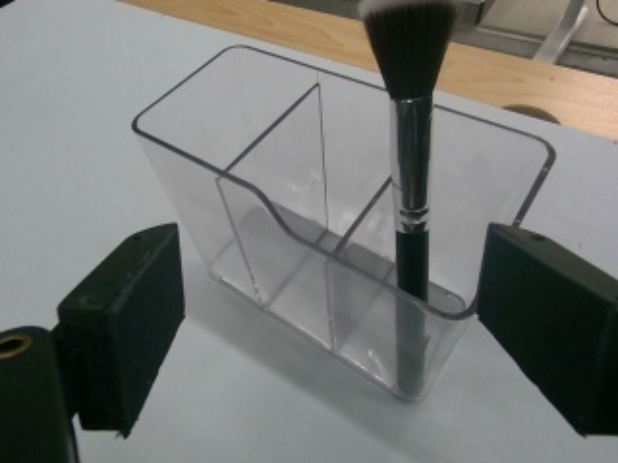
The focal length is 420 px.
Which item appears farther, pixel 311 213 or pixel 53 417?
pixel 311 213

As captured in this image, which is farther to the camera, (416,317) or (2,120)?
(2,120)

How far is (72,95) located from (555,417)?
1.272ft

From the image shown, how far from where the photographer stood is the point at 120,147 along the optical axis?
0.294m

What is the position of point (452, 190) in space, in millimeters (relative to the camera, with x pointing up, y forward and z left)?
(16, 162, -54)

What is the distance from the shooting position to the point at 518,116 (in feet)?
0.927

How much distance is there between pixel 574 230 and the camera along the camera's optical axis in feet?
0.744

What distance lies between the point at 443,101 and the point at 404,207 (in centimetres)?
18.8

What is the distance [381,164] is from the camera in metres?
0.180

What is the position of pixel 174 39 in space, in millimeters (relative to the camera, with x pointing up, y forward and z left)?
(176, 378, 123)

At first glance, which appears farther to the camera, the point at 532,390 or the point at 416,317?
the point at 532,390

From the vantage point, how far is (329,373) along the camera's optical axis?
19.0 cm

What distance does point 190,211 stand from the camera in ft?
0.555

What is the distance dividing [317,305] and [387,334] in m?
0.030

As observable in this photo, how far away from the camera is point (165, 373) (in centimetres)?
19.5

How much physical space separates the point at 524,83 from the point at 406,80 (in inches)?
10.36

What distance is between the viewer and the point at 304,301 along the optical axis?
6.55 inches

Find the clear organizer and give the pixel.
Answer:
(269,193)
